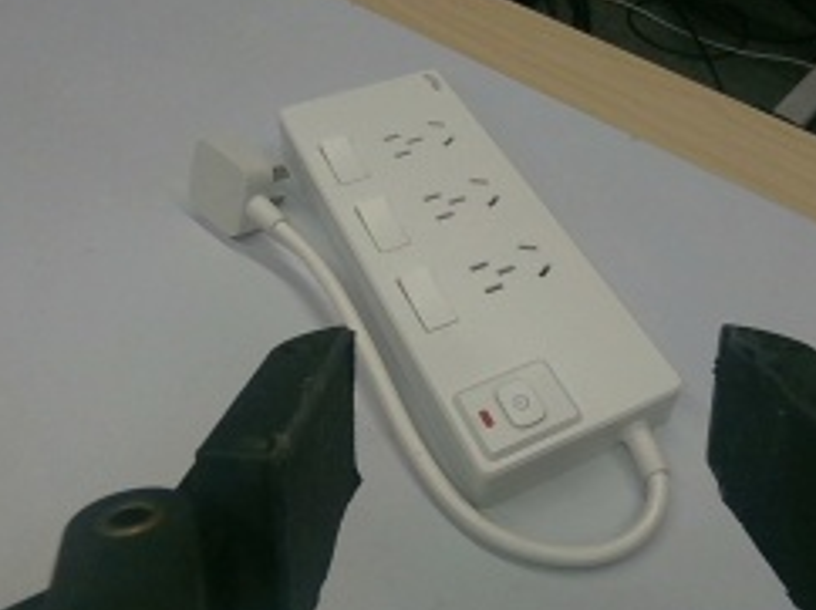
farther from camera (the switch at x=335, y=149 vs the white plastic three-socket power strip at x=524, y=362): The switch
the white plastic three-socket power strip at x=524, y=362 width across: 8.9 cm
true distance the white plastic three-socket power strip at x=524, y=362 to the switch at x=335, y=149: 14.0 cm
